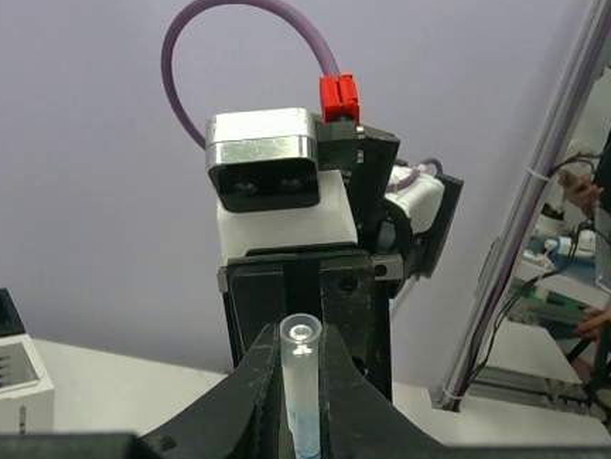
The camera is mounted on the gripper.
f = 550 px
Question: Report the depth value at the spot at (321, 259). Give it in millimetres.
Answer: 228 millimetres

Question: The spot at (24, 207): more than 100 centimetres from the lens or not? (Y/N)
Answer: N

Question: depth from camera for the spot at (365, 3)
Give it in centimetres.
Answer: 72.5 centimetres

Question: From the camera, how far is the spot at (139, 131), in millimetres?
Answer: 795 millimetres

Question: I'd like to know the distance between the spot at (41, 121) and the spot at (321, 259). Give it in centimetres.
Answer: 70.0 centimetres

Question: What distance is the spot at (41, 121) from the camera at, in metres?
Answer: 0.796 metres

